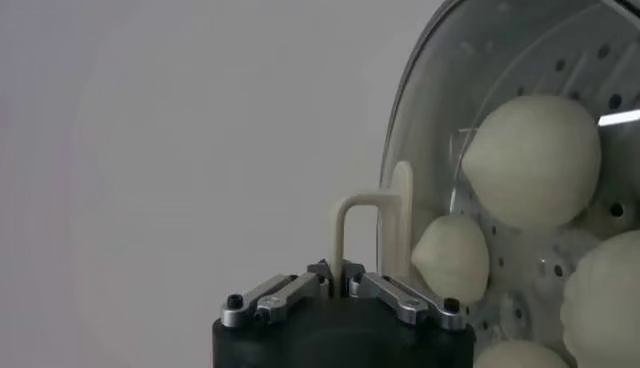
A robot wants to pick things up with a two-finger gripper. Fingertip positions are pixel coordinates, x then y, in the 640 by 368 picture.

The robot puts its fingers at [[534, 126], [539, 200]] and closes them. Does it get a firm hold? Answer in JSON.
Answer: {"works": false, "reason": "too_narrow"}

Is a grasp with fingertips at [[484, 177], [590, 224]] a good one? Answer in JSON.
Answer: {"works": true}

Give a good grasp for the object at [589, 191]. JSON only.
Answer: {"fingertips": [[528, 239], [535, 85]]}

